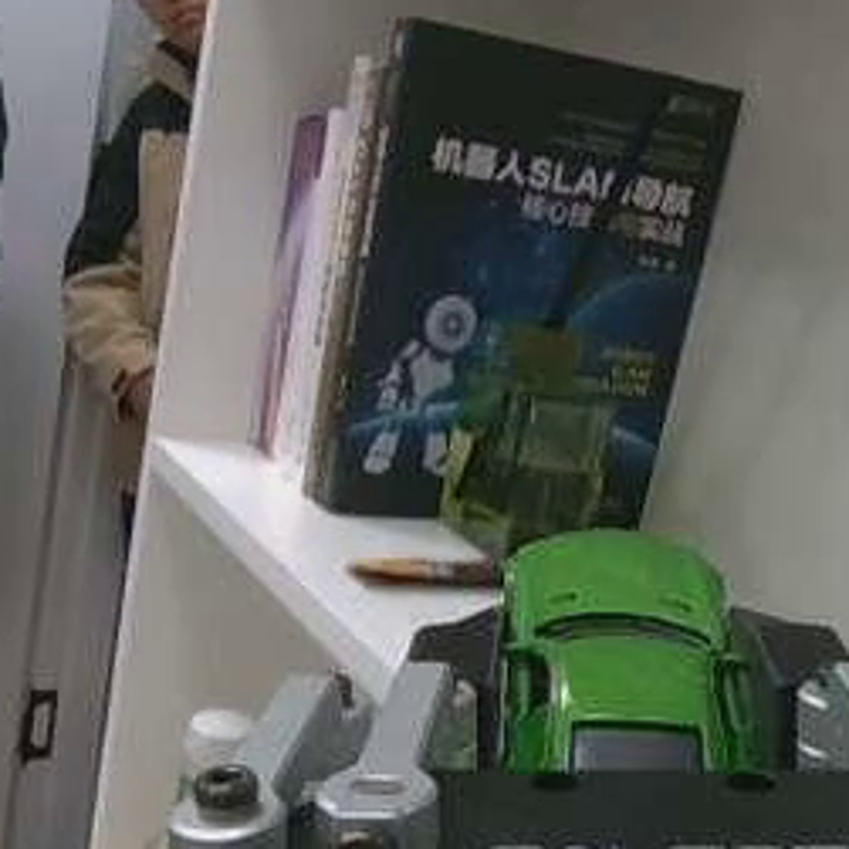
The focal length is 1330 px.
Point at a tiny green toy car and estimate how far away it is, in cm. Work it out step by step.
Location: (627, 671)
Edge pixels: (505, 651), (739, 651)
Span in the image = 739 - 505 = 234 px
Physical span ≈ 3.6 cm
Depth = focal length · physical span / span in the image = 1330 · 3.6 / 234 = 20.5 cm
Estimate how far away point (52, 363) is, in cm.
204.8
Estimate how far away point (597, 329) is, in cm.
73.3
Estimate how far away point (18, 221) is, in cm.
200.5
